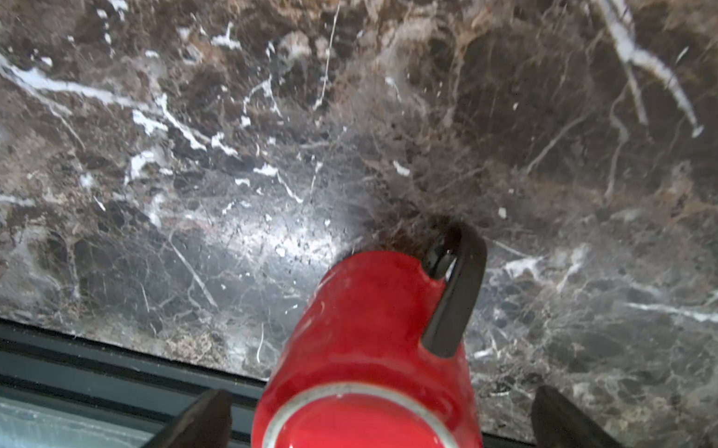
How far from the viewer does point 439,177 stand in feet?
0.52

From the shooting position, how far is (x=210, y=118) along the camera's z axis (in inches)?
6.77

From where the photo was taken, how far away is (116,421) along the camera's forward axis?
9.21 inches

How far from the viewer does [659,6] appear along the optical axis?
0.13 meters

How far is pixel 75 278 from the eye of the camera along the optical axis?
21.2 cm

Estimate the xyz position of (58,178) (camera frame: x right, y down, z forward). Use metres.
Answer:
(-0.175, -0.025, 0.196)

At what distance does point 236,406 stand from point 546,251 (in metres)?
0.21

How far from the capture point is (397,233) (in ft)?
0.56

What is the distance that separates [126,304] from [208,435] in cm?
16.5

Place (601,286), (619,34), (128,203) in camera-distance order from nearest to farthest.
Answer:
1. (619,34)
2. (601,286)
3. (128,203)

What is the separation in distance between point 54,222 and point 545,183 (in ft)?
0.94

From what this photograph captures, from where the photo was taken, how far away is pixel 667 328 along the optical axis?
159 millimetres

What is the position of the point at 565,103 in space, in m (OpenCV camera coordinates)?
(0.099, -0.054, 0.142)

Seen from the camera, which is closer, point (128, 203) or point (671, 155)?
point (671, 155)

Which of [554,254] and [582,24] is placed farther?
[554,254]

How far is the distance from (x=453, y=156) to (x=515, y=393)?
0.14 meters

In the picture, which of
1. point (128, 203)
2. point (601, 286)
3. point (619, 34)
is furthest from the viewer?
point (128, 203)

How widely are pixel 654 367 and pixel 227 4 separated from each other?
0.29 meters

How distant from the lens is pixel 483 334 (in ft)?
0.58

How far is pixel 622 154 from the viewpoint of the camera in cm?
14.3

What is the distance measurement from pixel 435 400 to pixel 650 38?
171mm

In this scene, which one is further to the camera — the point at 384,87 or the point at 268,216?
the point at 268,216

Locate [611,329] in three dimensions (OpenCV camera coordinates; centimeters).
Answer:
(14.1, 5.5, 16.4)
